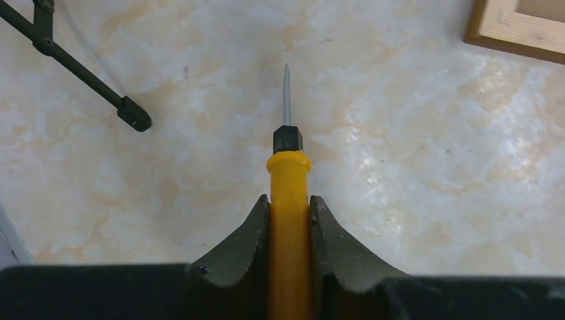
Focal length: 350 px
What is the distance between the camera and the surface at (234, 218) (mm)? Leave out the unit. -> 228
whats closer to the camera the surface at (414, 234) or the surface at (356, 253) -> surface at (356, 253)
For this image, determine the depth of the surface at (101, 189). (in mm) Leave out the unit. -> 235
